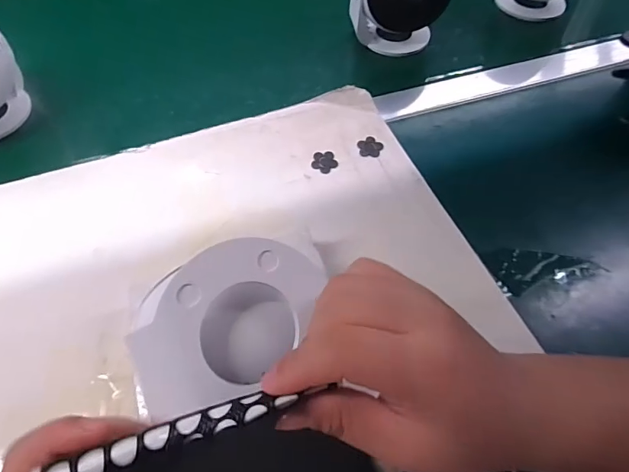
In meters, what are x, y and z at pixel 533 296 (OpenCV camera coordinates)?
(0.181, 0.047, 0.381)

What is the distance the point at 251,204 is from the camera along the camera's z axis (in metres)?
0.406

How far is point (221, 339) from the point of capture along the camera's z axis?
23.0 cm

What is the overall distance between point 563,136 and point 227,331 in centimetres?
44.3

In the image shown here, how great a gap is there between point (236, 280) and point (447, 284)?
0.683 ft

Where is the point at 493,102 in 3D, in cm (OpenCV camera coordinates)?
(20.6, -15.6, 49.2)

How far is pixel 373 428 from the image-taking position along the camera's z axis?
0.184 meters

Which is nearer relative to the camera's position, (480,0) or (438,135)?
(438,135)

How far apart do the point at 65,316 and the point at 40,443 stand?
19.5cm

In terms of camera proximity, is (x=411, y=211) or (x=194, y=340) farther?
(x=411, y=211)

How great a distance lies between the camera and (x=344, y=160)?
1.447 ft

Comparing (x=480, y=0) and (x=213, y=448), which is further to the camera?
(x=480, y=0)

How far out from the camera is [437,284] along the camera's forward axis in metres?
0.363

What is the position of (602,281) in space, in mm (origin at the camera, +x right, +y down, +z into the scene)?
(244, 35, 388)

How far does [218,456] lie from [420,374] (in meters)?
0.149

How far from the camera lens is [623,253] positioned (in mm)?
422

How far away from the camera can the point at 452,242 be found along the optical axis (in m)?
0.385

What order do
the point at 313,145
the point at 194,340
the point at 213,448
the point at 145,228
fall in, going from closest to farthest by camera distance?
the point at 194,340 → the point at 213,448 → the point at 145,228 → the point at 313,145

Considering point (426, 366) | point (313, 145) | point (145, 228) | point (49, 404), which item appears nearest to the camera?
point (426, 366)

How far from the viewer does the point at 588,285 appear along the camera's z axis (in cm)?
38.6

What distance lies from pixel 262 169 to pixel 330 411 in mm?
288

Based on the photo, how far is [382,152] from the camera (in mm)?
448

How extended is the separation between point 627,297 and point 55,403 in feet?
1.499
